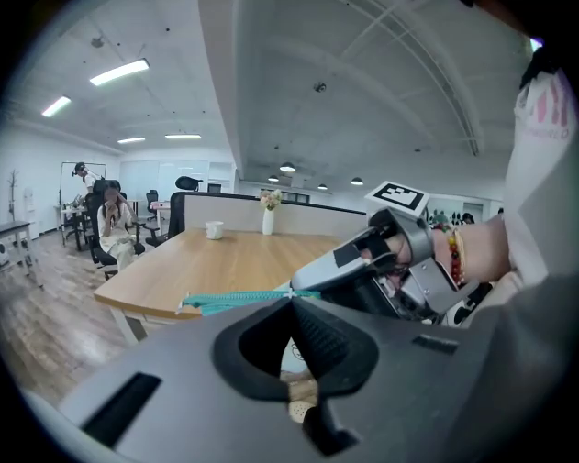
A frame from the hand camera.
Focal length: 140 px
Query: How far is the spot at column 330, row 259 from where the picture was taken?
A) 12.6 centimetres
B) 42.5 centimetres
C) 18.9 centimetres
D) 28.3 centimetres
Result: A) 12.6 centimetres
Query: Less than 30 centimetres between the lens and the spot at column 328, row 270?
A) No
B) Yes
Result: B) Yes
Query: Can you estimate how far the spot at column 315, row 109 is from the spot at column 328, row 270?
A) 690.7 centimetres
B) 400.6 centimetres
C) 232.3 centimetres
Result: B) 400.6 centimetres
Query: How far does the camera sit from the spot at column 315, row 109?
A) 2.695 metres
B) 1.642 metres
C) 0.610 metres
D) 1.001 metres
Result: A) 2.695 metres
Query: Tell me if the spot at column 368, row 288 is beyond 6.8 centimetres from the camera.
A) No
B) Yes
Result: B) Yes
